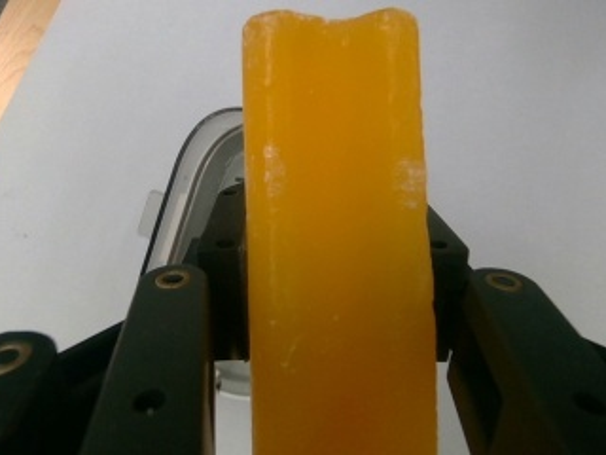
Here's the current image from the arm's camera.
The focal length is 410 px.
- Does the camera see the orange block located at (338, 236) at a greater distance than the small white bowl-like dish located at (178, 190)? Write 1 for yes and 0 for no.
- 0
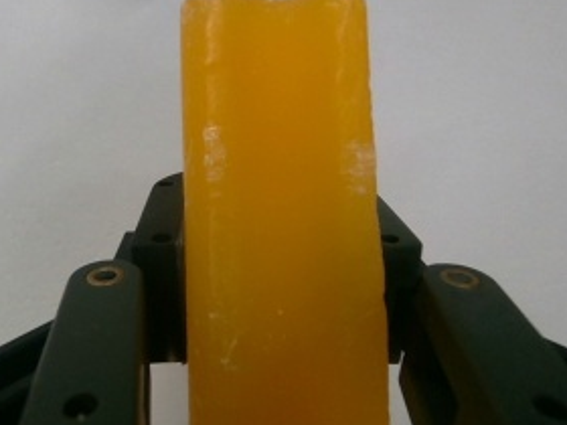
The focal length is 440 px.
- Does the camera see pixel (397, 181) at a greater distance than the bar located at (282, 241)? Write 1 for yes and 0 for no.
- 1
